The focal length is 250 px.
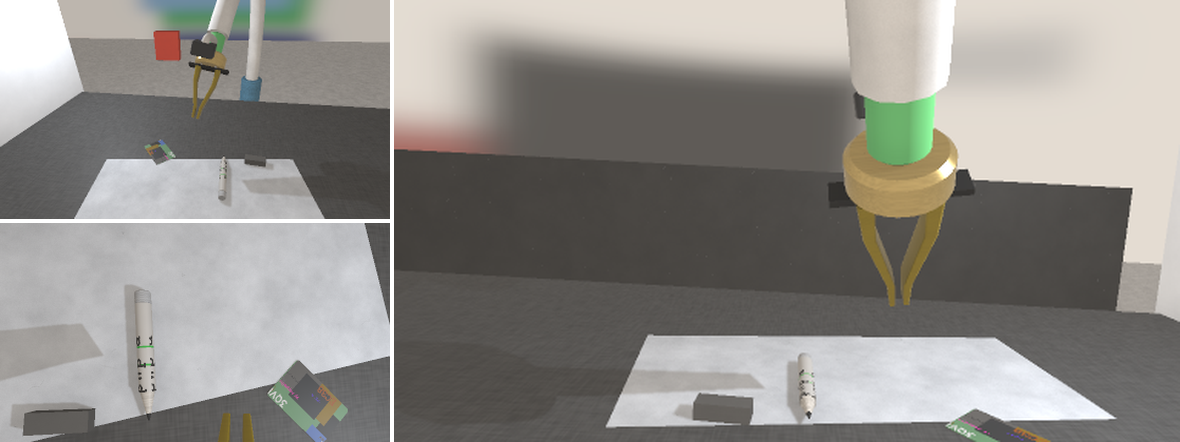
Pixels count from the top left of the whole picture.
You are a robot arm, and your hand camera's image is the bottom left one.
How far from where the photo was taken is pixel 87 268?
0.282 meters

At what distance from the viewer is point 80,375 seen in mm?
266

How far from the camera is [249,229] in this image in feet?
0.942

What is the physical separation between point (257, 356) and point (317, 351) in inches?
2.87

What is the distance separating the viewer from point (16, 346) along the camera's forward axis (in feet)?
0.891

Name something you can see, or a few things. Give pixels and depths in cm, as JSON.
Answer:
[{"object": "block", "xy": [58, 421], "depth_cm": 24.5}, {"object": "marker", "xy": [145, 349], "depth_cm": 25.3}, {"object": "card", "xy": [308, 402], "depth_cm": 25.4}]

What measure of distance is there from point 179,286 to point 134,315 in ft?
0.183

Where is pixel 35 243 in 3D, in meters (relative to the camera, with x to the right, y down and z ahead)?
(-0.149, -0.086, 0.287)

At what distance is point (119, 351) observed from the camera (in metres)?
0.268

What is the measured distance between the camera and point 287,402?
25.4cm

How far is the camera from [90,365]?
0.267 meters

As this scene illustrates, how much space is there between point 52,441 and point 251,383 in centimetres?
19.4

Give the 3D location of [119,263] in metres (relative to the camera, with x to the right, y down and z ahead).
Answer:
(-0.073, -0.070, 0.283)

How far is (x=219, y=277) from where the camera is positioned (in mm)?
279
